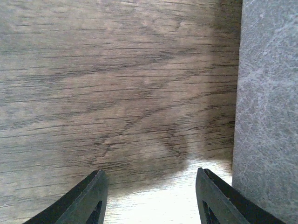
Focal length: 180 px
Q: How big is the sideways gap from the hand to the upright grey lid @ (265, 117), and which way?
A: Compared with the fingertips, the upright grey lid @ (265, 117) sits off to the side by 0.041 meters right.
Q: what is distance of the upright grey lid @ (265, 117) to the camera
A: Along the camera's viewing axis, the upright grey lid @ (265, 117) is 0.066 meters out.
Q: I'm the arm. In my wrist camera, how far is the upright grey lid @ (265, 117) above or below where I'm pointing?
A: According to the wrist camera, the upright grey lid @ (265, 117) sits relative to the claw's center line at 0.042 meters up.
